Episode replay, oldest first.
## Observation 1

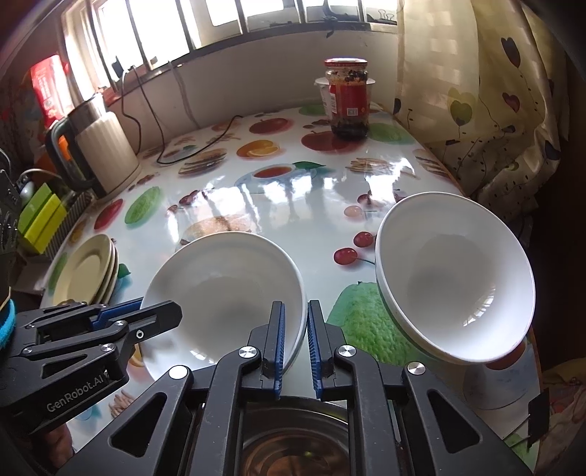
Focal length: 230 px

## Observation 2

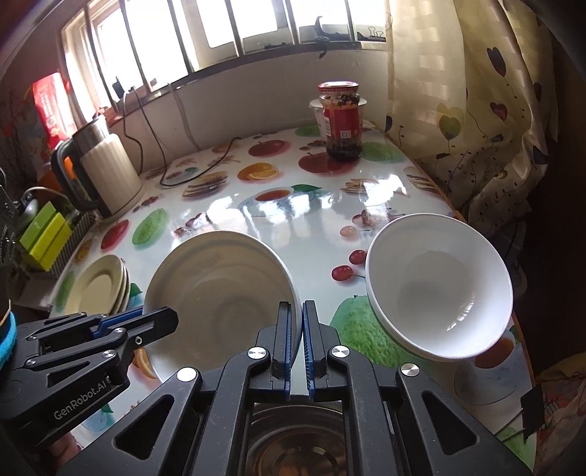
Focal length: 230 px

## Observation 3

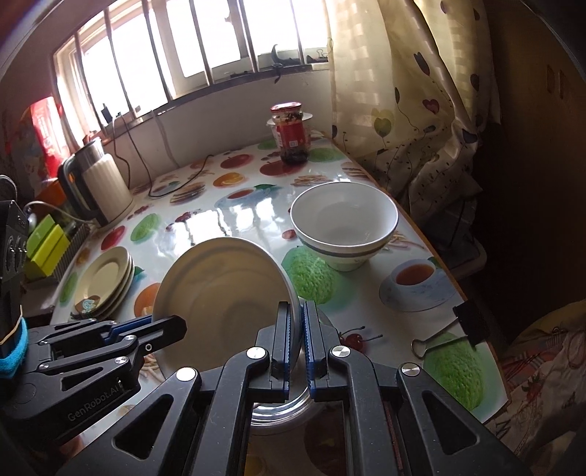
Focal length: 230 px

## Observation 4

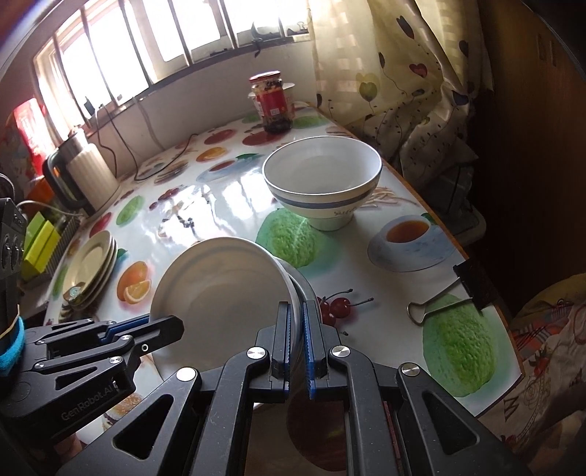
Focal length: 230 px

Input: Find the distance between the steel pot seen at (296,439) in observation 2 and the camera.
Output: approximately 11.9 cm
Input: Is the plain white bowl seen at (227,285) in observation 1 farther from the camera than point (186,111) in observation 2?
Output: nope
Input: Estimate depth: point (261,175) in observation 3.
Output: approximately 47.0 cm
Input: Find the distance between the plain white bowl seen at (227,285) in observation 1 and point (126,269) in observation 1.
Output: approximately 18.3 cm
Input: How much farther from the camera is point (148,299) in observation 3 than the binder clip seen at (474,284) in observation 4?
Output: 11.9 cm
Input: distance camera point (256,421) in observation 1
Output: approximately 10.0 cm
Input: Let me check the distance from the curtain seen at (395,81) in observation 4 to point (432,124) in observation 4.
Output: approximately 14.4 cm
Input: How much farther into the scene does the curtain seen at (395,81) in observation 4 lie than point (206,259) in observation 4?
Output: approximately 24.4 cm
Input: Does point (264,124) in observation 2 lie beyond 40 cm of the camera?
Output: yep
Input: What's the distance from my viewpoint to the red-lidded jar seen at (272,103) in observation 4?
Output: approximately 38.4 cm
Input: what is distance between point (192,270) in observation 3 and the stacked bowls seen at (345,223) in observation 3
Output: approximately 17.7 cm
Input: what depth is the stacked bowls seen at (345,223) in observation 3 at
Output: approximately 25.8 cm
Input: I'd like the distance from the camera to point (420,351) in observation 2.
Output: approximately 9.2 cm
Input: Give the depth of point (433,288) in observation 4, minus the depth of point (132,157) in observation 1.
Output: -22.6 cm
